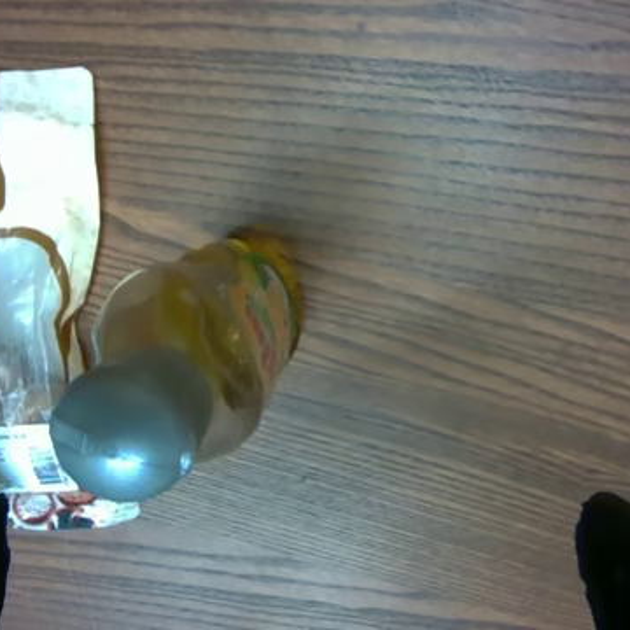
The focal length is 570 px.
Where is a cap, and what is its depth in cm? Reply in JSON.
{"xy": [130, 417], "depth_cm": 11.7}
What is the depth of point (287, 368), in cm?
28.4
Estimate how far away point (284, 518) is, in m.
0.30
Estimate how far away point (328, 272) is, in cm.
27.3
